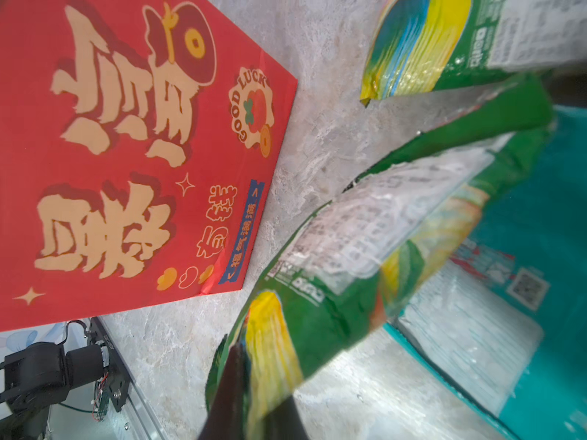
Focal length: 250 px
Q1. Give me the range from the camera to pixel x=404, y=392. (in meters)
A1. 0.182 meters

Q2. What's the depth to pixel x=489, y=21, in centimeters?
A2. 14.4 centimeters

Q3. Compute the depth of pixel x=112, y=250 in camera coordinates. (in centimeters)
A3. 13.5 centimeters

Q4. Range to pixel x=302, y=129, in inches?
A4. 9.4 inches

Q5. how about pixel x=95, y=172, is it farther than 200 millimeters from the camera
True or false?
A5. false

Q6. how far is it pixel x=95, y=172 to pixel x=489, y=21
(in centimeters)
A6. 21.5 centimeters

